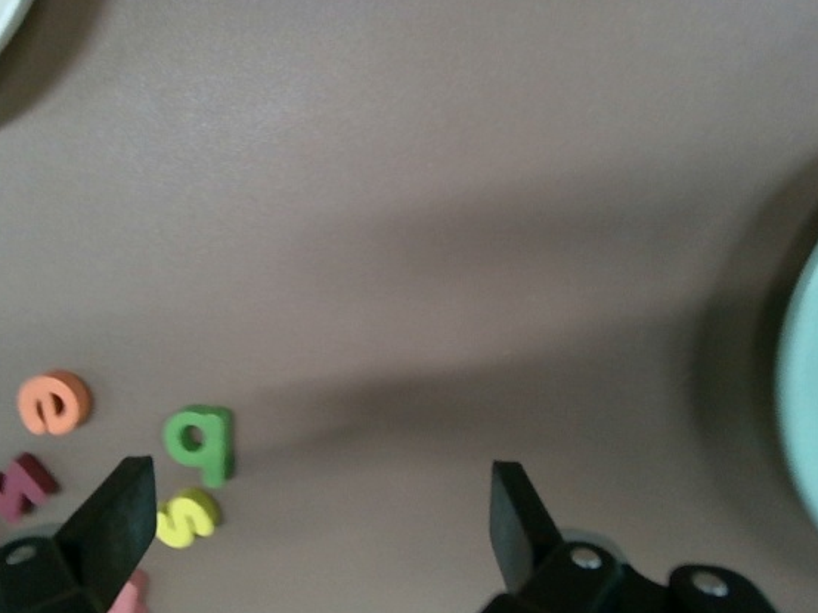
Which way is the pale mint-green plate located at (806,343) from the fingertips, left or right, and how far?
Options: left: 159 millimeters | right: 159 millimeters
right: 159 millimeters
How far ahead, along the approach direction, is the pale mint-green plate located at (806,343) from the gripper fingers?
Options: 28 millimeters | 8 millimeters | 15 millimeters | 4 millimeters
28 millimeters
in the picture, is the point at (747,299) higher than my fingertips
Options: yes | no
yes
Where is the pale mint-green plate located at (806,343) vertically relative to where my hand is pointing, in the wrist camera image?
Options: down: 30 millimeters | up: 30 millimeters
up: 30 millimeters
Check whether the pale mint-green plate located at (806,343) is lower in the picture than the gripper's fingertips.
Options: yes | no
no
